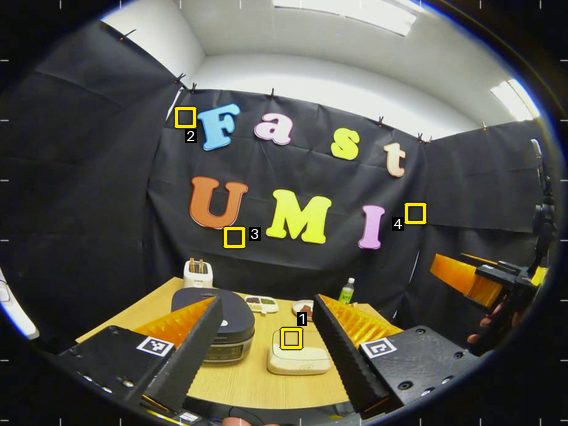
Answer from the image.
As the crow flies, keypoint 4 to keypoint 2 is 156.8 cm.
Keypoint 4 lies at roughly 106.3 cm from the camera.
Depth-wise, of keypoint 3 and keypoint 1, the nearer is keypoint 1.
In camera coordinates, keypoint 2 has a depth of 94.0 cm.
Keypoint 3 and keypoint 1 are 66.2 cm apart.
